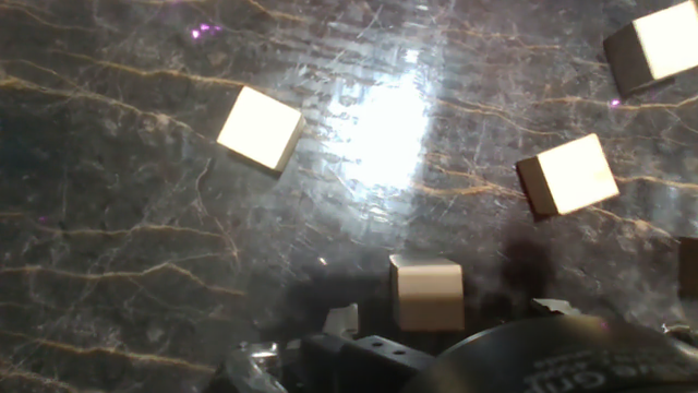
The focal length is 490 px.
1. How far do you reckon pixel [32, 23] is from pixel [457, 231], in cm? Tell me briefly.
I'd say 22.3cm.
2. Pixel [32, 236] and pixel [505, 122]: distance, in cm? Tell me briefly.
About 22.8cm.
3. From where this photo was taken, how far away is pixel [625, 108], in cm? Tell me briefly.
About 23.5cm from the camera.
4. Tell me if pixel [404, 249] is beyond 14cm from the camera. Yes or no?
Yes.
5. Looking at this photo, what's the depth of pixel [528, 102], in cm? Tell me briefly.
Depth: 23.5cm.
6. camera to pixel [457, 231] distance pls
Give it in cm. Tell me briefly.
Estimated at 23.3cm.
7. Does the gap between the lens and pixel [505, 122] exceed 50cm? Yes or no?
No.
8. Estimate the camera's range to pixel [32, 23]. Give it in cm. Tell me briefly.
It's about 23.2cm away.
